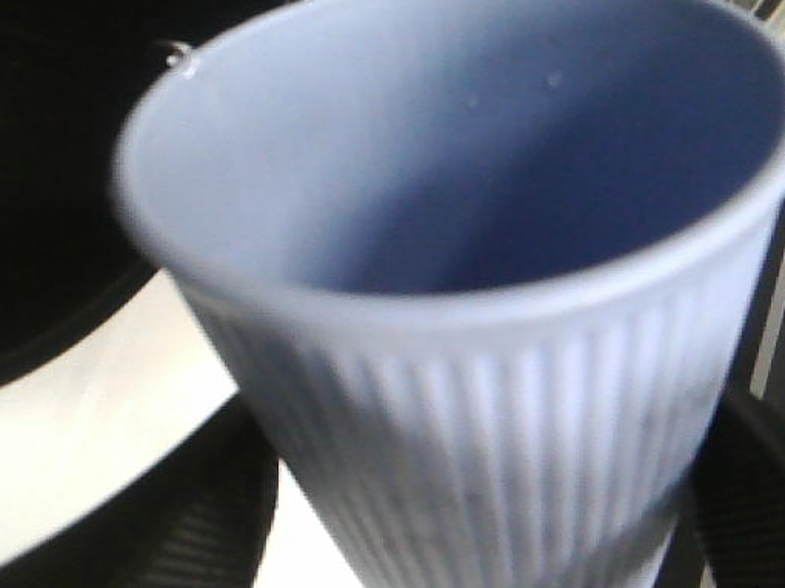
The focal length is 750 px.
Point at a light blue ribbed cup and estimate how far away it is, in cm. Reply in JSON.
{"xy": [454, 210], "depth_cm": 13.9}
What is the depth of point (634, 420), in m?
0.076
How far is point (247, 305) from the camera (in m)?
0.064
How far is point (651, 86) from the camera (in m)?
0.114
